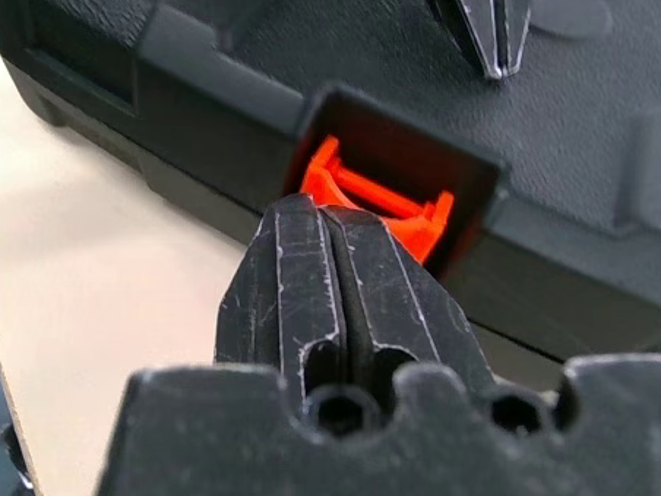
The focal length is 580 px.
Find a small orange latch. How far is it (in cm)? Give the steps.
Location: (379, 199)
Edge pixels: (307, 164), (444, 232)
Apparent size = sqrt((444 - 307)^2 + (232 - 164)^2) = 153 px
Real size: about 3.0 cm
Depth = focal length * real size / apparent size = 580 * 3.0 / 153 = 11.4 cm
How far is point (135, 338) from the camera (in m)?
0.150
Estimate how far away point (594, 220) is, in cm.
11.4
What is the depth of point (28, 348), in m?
0.144
